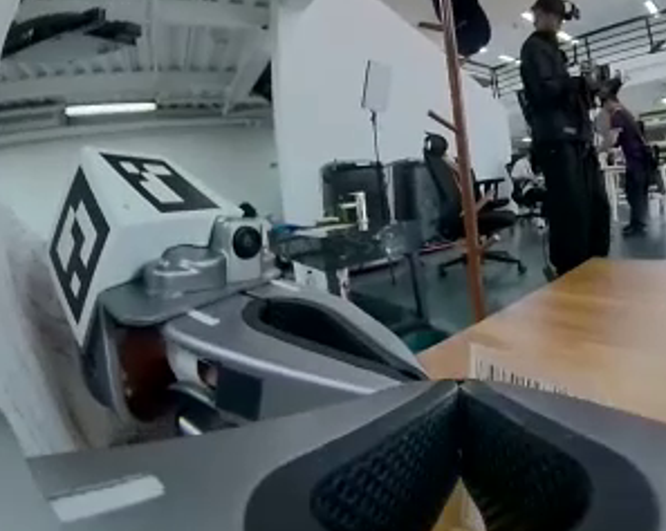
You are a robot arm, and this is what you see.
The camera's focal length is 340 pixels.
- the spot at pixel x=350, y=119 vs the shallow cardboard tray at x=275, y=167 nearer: No shallow cardboard tray in this image.
- the person at x=563, y=133 distance from viewpoint (metres): 1.16
